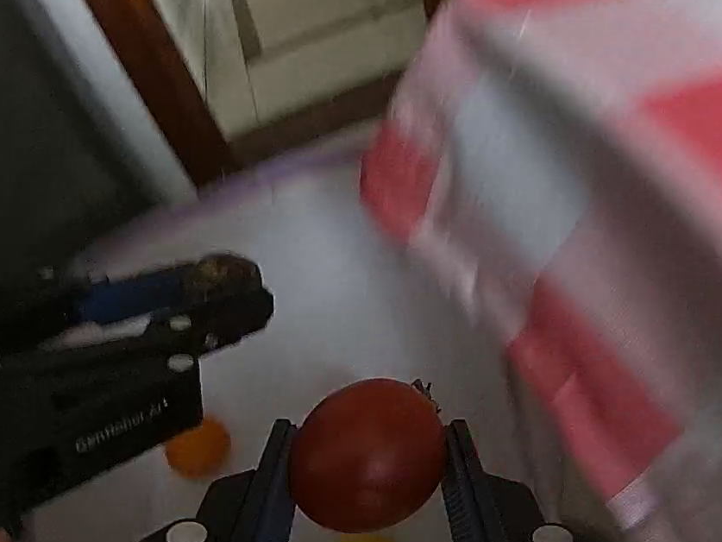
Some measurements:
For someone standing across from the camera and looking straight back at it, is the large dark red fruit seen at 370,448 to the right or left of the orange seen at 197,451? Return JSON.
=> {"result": "left"}
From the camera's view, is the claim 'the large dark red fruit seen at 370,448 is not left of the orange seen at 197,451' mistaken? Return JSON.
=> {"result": "no"}
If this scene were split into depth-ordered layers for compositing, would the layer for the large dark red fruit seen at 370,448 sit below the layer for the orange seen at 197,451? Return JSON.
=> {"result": "no"}
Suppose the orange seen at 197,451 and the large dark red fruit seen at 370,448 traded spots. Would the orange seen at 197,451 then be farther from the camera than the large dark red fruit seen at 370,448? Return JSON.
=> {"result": "no"}
